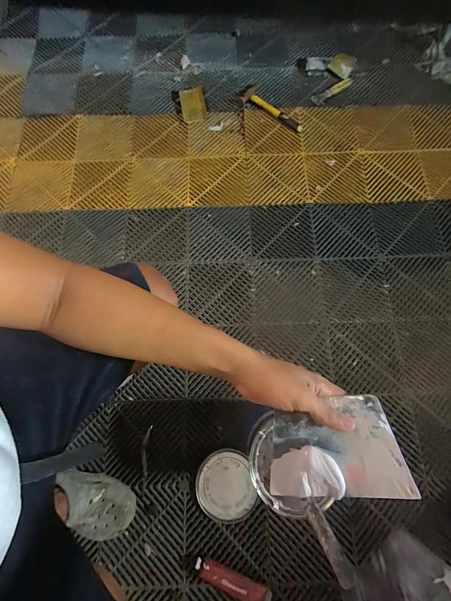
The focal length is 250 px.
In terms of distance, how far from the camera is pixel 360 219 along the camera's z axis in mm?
816

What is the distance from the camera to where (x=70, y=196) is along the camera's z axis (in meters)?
0.843

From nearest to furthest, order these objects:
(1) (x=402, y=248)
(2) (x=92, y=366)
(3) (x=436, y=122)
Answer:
(2) (x=92, y=366), (1) (x=402, y=248), (3) (x=436, y=122)

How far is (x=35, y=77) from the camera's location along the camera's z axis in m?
0.934

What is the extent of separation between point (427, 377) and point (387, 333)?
5.91 inches

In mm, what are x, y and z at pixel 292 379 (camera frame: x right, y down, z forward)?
(75, 88, 281)

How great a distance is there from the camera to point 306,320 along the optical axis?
2.402 feet

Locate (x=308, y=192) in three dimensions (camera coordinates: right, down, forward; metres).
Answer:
(0.277, -0.359, 0.840)

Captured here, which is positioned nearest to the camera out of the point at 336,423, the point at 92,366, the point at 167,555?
the point at 336,423

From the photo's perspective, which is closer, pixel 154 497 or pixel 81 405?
pixel 81 405

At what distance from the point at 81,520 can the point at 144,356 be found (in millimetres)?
547

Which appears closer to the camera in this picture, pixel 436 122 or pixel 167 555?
pixel 167 555

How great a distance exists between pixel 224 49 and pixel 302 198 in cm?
70.0

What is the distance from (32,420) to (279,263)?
0.673 meters

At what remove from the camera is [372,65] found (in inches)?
36.74

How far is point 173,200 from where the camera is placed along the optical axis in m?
0.840

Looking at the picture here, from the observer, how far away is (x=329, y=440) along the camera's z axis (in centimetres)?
28.6

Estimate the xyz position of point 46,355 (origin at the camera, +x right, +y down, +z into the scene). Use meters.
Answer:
(-0.242, 0.074, 0.341)

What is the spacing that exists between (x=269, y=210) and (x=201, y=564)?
953mm

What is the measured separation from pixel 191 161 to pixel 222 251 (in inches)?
14.05

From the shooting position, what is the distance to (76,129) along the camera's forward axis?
91.5 centimetres

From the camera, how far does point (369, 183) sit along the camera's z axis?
0.852 metres

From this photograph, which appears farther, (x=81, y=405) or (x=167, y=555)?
(x=167, y=555)
